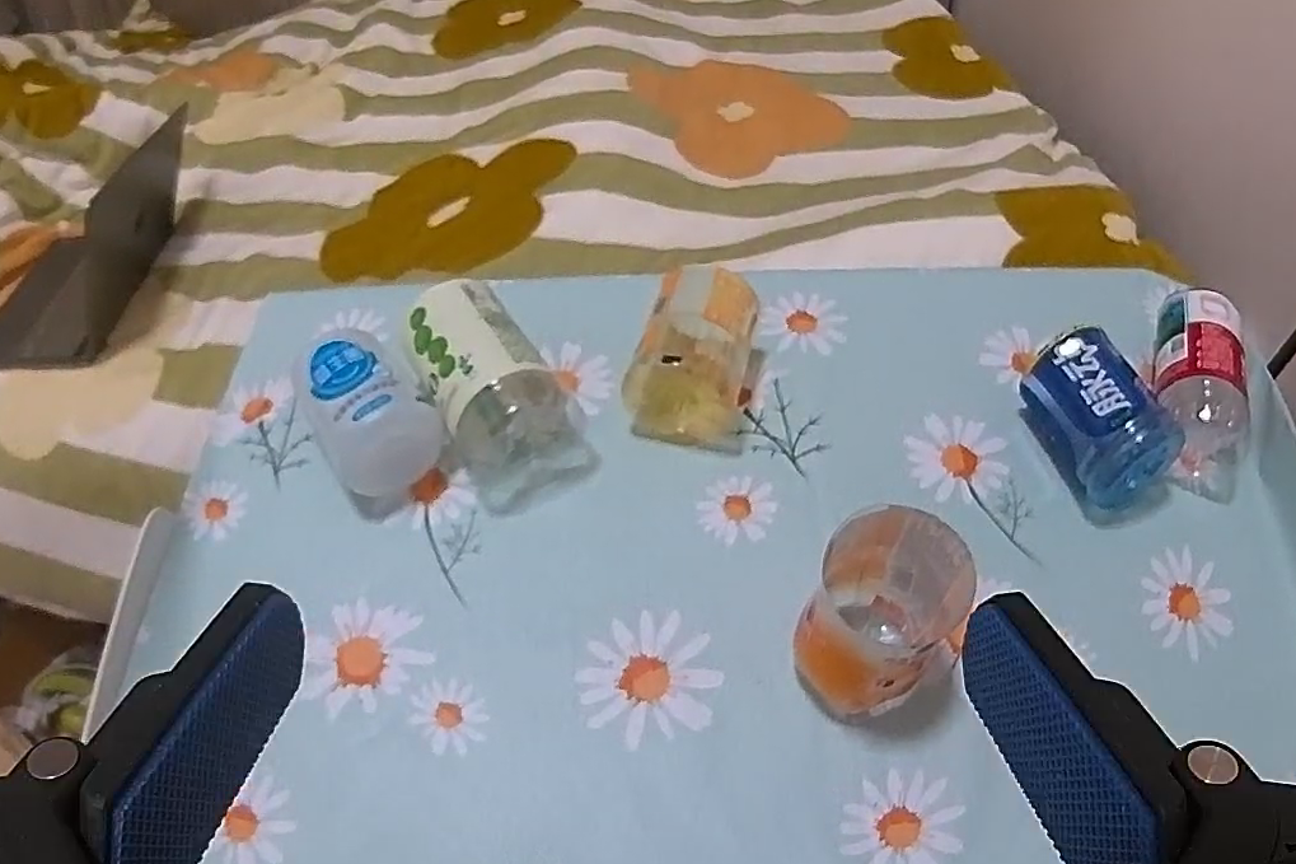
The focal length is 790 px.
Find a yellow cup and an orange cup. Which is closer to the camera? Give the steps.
Yellow cup: pixel (695, 353), depth ≈ 38.7 cm
Orange cup: pixel (885, 616), depth ≈ 27.1 cm
Comparison: 27.1 < 38.7
Answer: orange cup
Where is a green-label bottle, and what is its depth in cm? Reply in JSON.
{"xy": [491, 391], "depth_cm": 37.3}
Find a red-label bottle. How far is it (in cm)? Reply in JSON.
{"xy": [1203, 378], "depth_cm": 36.7}
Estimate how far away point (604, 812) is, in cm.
29.0
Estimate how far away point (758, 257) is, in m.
0.722
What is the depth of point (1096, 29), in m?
1.005
